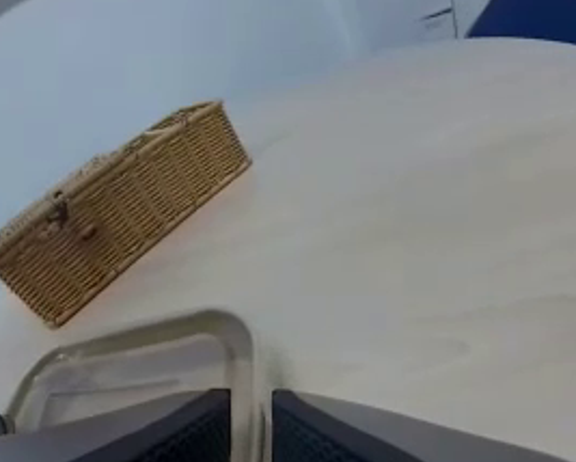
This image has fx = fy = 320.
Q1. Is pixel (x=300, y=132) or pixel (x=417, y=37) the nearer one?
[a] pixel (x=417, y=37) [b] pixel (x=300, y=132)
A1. b

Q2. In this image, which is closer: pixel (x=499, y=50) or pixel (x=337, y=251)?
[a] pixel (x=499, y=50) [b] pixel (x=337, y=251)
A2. b

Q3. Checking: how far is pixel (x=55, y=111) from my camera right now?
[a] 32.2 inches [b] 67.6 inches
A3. a

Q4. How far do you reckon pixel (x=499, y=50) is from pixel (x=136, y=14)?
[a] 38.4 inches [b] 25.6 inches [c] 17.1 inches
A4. a

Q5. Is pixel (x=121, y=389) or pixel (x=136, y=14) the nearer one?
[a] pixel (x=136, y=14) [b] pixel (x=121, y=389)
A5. b

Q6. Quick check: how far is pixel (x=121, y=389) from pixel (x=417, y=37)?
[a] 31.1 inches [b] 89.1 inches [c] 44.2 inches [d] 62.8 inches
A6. d

